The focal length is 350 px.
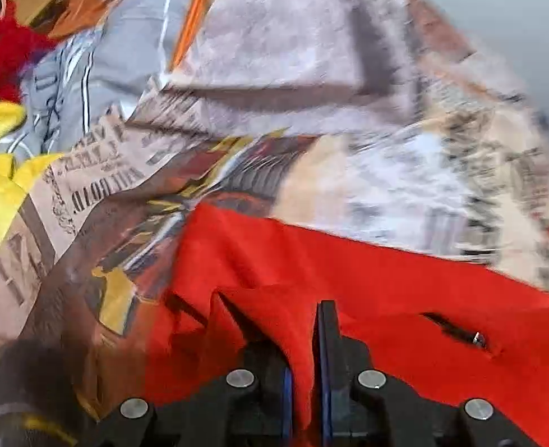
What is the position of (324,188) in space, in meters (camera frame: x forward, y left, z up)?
(0.293, -0.043, 0.030)

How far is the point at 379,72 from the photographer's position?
0.352 m

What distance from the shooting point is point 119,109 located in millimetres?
262

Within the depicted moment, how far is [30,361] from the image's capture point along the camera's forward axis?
141 mm

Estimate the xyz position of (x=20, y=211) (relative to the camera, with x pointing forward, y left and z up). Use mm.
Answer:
(175, 163, 7)

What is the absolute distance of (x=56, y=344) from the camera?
6.58 inches

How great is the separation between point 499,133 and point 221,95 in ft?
1.285

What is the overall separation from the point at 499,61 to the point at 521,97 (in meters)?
0.091

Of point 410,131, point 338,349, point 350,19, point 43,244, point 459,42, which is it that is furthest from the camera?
point 459,42

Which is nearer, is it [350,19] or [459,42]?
[350,19]

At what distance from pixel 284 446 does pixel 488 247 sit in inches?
12.03

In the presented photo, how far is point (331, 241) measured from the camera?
0.843 ft

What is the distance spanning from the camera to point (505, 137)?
413 mm

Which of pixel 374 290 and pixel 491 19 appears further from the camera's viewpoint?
pixel 491 19

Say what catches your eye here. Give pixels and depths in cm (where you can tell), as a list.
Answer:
- bedspread [391,155]: 31.1 cm
- red garment [502,351]

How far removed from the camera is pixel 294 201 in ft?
0.944

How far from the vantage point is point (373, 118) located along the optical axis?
0.375 metres

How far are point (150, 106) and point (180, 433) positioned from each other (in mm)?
269
